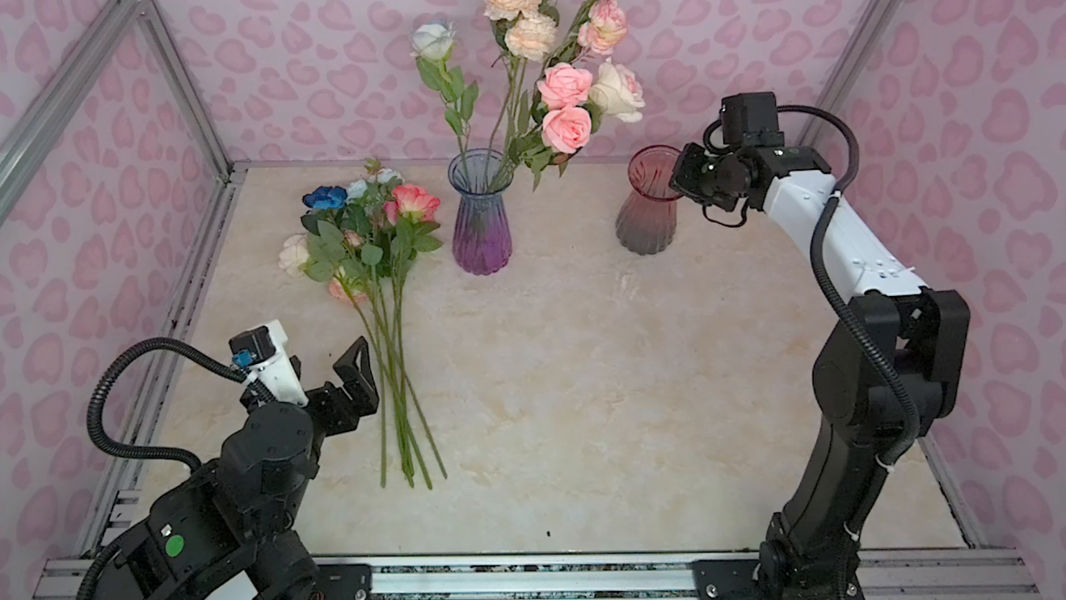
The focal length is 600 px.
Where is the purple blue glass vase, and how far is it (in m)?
(482, 175), 0.961 m
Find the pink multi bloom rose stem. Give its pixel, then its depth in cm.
(600, 25), 76.7 cm
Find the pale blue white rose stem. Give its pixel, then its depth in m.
(432, 44), 0.849 m
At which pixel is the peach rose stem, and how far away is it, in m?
(514, 9), 0.786 m
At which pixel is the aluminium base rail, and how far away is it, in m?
(461, 597), 0.765 m
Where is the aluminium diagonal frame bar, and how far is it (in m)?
(23, 141), 0.716 m
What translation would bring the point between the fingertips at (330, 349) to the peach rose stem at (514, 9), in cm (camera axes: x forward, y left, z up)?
7.5, -22.1, 42.6
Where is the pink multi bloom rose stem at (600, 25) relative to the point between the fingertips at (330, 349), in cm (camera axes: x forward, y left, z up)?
5.5, -33.0, 39.9
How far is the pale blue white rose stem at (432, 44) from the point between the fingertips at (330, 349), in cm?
43.5
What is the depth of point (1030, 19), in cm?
75.9
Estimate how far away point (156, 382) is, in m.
0.980
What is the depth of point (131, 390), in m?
0.977
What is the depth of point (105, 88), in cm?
91.5
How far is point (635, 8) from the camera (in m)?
1.017
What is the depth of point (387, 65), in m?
1.100
